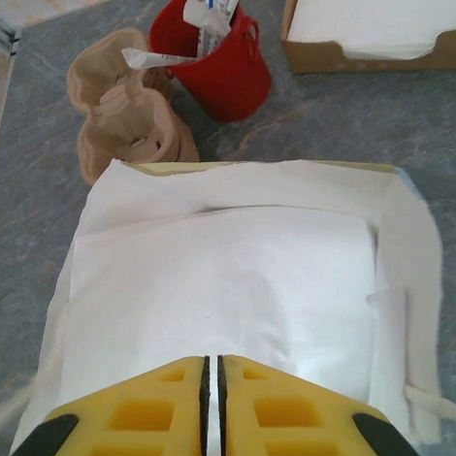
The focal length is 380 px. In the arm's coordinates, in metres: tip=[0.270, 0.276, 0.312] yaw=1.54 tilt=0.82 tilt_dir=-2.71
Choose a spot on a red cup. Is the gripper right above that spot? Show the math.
Red cup: at (229, 81)
Where the gripper would land: (322, 349)
Error right in the picture: about -0.087 m
Error up in the picture: about 0.258 m
Picture right, in the arm's axes = (cos(yaw), sin(yaw)) = (cos(1.54), sin(1.54)) = (0.031, 1.000)
Picture up, in the arm's axes = (-sin(yaw), cos(yaw)) = (-1.000, 0.031)
Move = error right * picture right + error up * picture up = -0.087 * (0.031, 1.000) + 0.258 * (-1.000, 0.031) = (-0.261, -0.079) m
Target = tip + move = (0.270, 0.276) + (-0.261, -0.079) = (0.009, 0.197) m
Length of the move = sqrt((-0.261)^2 + (-0.079)^2) = 0.273 m
Lined up (within 0.02 m)? 0.273 >= 0.02, so no
